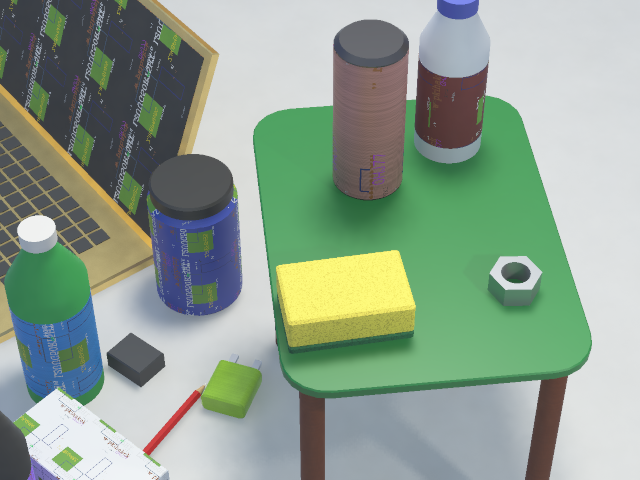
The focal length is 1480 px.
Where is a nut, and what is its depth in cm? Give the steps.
Pixel: (514, 290)
Endpoints: (489, 281), (540, 281)
Apparent size = 540 - 489 = 51 px
True size ≈ 3.5 cm
Distance from the camera = focal length × true size / apparent size = 1480 × 3.5 / 51 = 101.6 cm
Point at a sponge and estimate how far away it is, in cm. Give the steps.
Pixel: (345, 301)
Endpoints: (280, 310), (410, 292)
Apparent size = √((410 - 280)² + (310 - 292)²) = 131 px
True size ≈ 8.9 cm
Distance from the camera = focal length × true size / apparent size = 1480 × 8.9 / 131 = 100.5 cm
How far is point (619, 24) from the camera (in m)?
1.674
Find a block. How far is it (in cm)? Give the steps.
Pixel: (135, 359)
Endpoints: (115, 345), (156, 373)
Apparent size = √((156 - 115)² + (373 - 345)²) = 50 px
True size ≈ 4.5 cm
Distance from the camera = focal length × true size / apparent size = 1480 × 4.5 / 50 = 133.2 cm
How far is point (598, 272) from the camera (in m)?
1.400
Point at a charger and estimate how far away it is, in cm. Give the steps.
Pixel: (232, 387)
Endpoints: (212, 374), (254, 395)
Apparent size = √((254 - 212)² + (395 - 374)²) = 47 px
True size ≈ 4.2 cm
Distance from the camera = focal length × true size / apparent size = 1480 × 4.2 / 47 = 132.3 cm
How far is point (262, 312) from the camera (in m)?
1.364
